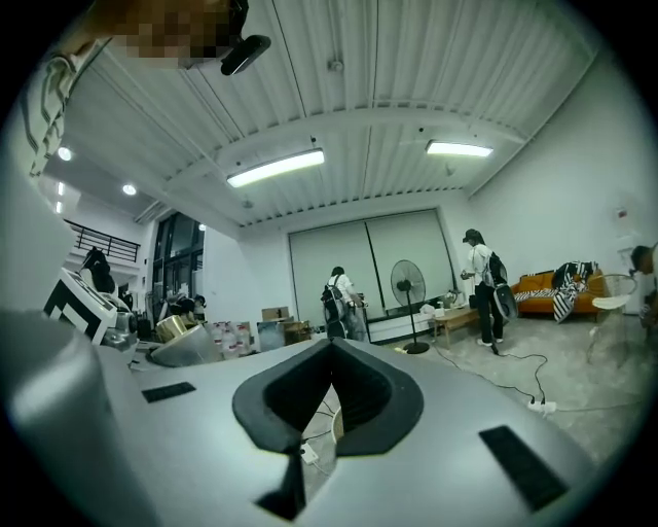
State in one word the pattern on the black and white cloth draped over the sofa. striped
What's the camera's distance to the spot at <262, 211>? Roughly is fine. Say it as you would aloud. Two hundred seventy-six centimetres
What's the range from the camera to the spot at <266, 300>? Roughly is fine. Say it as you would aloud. Two hundred ninety centimetres
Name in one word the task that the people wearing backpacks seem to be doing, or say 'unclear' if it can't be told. unclear
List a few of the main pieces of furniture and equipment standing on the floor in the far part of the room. sofa, wooden table or bench, standing fan, boxes
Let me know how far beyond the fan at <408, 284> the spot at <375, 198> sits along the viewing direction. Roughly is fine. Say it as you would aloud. Eighty-one centimetres
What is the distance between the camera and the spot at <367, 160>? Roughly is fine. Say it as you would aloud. One hundred ninety-five centimetres
